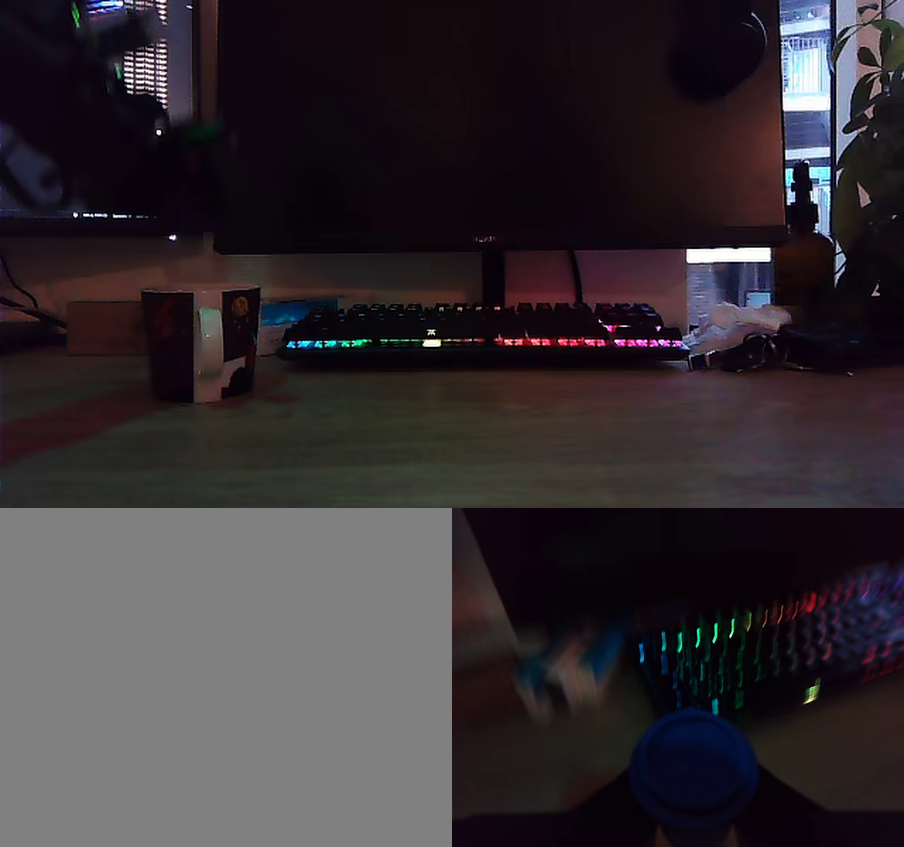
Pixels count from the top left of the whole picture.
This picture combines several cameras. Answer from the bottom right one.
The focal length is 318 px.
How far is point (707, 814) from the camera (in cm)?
8.1
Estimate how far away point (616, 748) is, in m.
0.27
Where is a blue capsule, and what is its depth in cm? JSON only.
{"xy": [693, 767], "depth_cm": 8.8}
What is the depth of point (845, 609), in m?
0.34
